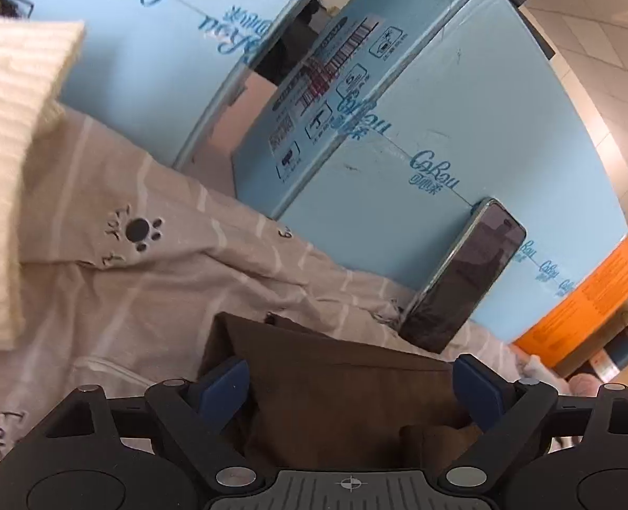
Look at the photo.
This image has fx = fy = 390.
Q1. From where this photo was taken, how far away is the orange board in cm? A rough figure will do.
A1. about 58 centimetres

